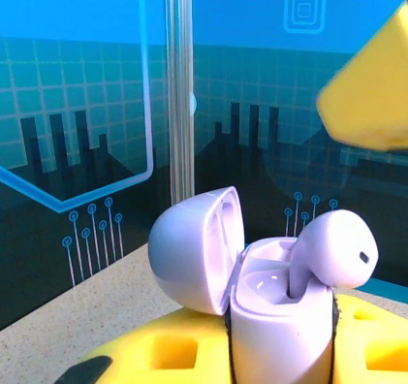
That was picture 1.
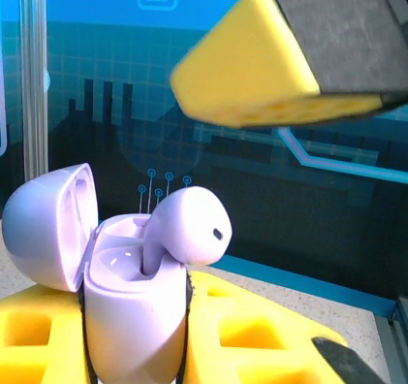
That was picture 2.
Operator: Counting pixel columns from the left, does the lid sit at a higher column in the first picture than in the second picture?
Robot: Yes
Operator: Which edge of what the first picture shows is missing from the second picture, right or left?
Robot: Left
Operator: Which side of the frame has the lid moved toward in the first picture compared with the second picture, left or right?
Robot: Right
